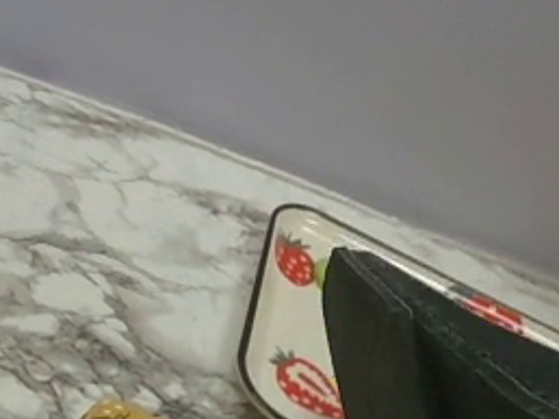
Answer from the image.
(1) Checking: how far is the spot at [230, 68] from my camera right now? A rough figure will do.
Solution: 79 centimeters.
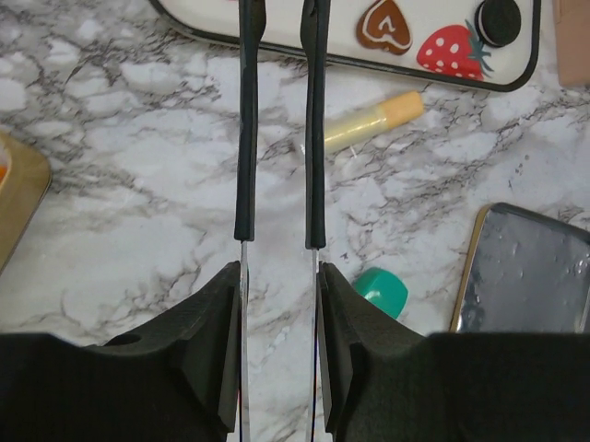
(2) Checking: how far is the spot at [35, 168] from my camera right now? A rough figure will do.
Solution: 22 centimeters.
